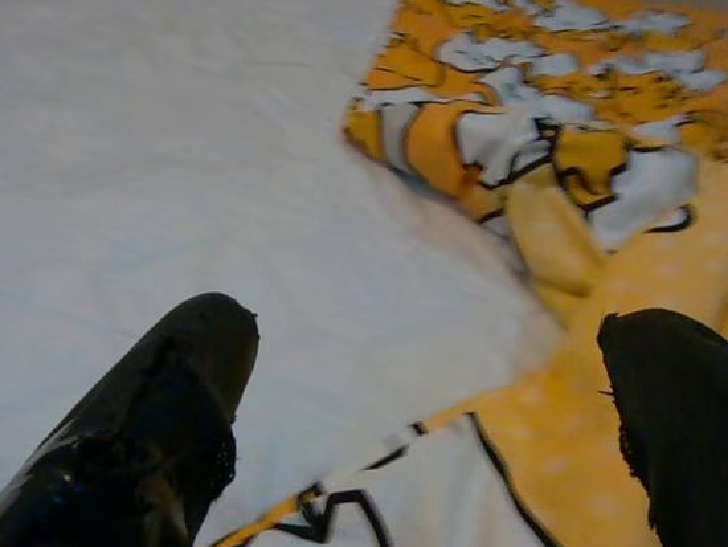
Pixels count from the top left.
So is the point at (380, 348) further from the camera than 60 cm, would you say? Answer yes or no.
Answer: no
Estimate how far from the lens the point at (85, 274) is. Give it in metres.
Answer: approximately 0.357 m
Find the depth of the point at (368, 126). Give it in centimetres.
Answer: approximately 47.7 cm
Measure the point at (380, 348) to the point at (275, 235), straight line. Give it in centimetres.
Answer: approximately 13.3 cm
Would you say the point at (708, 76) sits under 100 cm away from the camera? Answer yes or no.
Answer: yes
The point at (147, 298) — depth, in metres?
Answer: approximately 0.341 m
